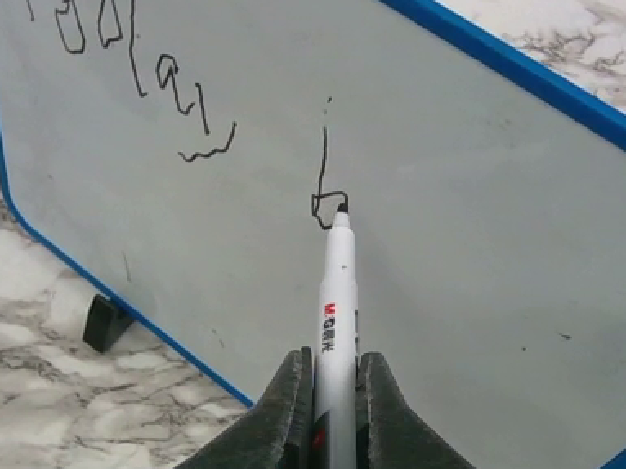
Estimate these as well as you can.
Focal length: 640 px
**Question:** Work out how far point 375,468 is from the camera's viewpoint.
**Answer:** around 8.0 centimetres

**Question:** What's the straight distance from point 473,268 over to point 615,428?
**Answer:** around 6.5 centimetres

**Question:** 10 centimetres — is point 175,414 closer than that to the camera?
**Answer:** nope

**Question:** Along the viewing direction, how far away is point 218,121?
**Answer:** around 22.2 centimetres

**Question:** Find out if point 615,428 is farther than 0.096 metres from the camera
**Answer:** yep

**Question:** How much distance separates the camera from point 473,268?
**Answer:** around 18.7 centimetres

